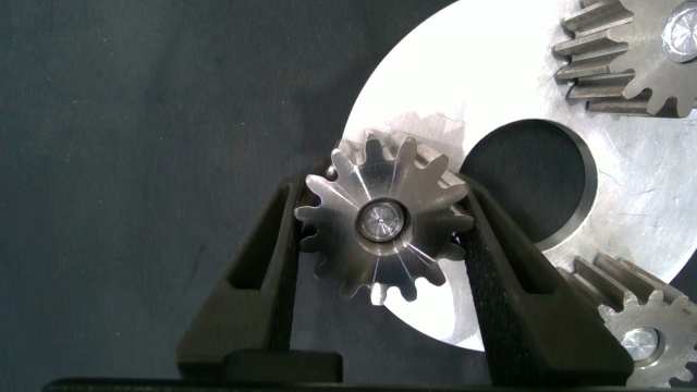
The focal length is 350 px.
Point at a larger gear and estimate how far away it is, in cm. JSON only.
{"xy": [381, 227], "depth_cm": 10.1}
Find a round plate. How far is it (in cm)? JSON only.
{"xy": [643, 185], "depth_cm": 12.3}
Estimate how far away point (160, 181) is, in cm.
13.3
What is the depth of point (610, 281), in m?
0.113
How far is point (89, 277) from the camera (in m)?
0.144
